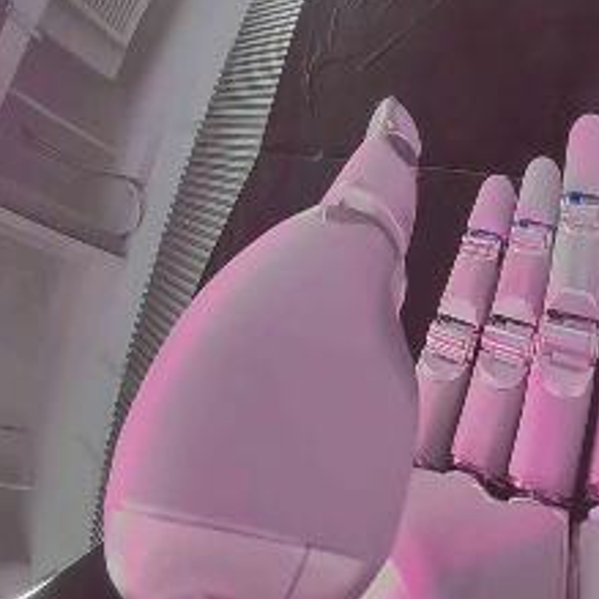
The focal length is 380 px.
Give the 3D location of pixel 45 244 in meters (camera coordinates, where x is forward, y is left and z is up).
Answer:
(1.676, 1.306, 0.188)

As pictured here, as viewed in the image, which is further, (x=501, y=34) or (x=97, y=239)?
(x=97, y=239)

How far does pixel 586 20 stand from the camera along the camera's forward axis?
0.561 m

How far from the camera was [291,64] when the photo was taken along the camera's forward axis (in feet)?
3.982

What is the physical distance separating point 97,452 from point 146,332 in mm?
614

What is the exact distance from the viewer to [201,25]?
1.862m

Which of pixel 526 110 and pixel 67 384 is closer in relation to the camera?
pixel 526 110

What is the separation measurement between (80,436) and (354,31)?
1987 millimetres

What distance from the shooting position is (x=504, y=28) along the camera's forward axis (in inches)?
27.46

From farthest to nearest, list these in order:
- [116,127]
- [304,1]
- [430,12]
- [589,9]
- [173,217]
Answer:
[116,127], [173,217], [304,1], [430,12], [589,9]

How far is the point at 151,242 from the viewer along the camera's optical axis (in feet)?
5.603

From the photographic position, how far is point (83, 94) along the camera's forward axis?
74.33 inches

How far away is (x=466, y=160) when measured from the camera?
73.2 cm

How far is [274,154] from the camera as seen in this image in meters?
1.173

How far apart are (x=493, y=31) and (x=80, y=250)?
1982mm

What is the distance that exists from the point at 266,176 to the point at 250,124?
0.271 metres

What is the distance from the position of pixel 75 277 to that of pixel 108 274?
0.624 feet

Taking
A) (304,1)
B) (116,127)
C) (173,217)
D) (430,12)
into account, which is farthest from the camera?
(116,127)

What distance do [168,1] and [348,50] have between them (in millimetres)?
1645

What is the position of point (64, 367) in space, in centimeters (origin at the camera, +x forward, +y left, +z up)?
(181.9, 127.6, -31.1)

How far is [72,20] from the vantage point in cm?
172.5

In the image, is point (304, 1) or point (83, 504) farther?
point (83, 504)

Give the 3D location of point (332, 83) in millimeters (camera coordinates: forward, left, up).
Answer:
(1051, -88, 531)
